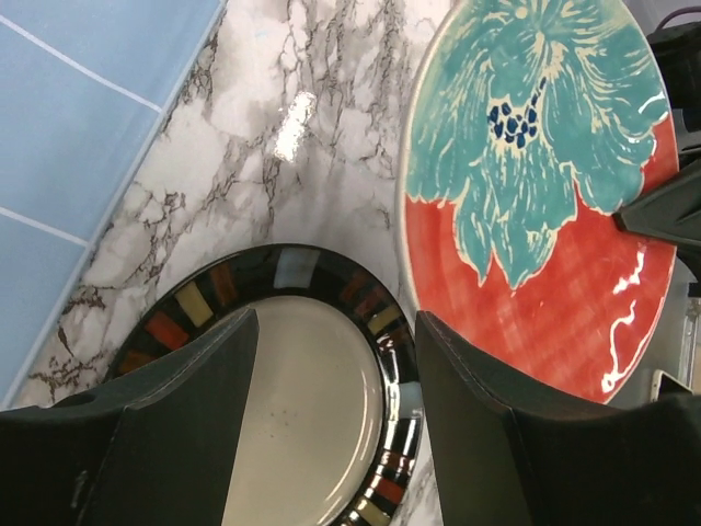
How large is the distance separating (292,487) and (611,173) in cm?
27.0

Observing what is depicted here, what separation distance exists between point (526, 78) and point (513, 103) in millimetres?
14

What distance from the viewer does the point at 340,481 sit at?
294 millimetres

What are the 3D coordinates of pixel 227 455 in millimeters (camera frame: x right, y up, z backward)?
(-34, -51, -117)

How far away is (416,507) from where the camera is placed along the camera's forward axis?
1.166 ft

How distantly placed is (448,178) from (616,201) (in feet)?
0.44

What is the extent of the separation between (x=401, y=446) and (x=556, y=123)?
9.36 inches

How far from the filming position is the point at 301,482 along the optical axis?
0.911 feet

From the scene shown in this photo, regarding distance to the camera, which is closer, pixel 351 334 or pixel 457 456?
pixel 457 456

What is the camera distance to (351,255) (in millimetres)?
322

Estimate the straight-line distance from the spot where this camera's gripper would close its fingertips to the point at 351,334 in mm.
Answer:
157

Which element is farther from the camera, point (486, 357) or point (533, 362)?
point (533, 362)

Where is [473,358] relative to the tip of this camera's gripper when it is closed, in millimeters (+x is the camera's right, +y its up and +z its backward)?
(34, -2, 50)

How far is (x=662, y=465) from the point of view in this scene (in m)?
0.04

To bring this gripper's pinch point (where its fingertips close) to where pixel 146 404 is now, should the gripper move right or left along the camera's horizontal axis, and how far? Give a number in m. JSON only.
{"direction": "left", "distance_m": 0.029}

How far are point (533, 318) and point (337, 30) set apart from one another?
0.25 m

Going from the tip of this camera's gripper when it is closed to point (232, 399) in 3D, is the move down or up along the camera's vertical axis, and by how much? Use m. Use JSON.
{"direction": "down", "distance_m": 0.019}

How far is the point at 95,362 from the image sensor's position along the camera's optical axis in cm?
21.9

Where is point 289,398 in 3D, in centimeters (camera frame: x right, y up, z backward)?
(-4.1, -8.3, -27.5)

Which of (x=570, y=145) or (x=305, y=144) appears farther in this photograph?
(x=305, y=144)

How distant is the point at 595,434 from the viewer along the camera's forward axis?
0.04 metres

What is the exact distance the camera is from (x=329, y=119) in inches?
12.32

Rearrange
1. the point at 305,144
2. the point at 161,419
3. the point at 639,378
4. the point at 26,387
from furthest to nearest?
the point at 639,378, the point at 305,144, the point at 26,387, the point at 161,419

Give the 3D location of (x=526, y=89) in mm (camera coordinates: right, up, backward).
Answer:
(79, 82, -196)

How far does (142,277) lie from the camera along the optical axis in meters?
0.23

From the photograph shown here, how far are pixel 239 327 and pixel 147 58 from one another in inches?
7.38

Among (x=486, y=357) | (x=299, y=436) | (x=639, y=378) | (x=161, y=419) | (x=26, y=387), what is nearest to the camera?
(x=161, y=419)
